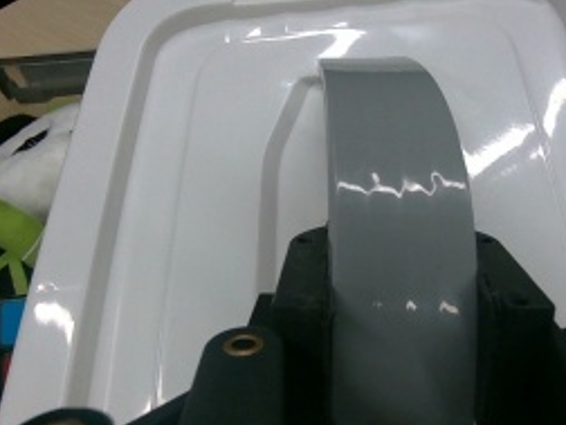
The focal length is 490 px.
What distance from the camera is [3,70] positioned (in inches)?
11.89

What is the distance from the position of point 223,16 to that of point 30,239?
0.130m

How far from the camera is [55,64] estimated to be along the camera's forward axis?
12.15 inches

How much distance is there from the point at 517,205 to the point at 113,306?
0.328 ft

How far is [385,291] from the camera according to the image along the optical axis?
0.073 meters

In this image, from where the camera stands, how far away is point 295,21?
6.56 inches

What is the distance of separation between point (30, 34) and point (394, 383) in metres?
0.584

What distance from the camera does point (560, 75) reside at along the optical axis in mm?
129

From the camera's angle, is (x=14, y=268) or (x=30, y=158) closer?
(x=14, y=268)

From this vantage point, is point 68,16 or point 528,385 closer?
point 528,385

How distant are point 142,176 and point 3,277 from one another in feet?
0.380

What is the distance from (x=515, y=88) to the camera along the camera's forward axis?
0.132m

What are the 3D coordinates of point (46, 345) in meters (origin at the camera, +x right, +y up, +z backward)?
(-0.049, -0.028, -0.108)

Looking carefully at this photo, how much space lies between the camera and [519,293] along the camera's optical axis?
0.069 m

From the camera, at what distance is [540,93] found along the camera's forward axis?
128 mm

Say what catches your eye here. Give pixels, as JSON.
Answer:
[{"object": "white lid", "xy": [165, 190]}]

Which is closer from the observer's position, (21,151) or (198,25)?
(198,25)

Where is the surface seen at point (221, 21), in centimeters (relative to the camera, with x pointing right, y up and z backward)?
(-2.0, 6.5, -17.3)
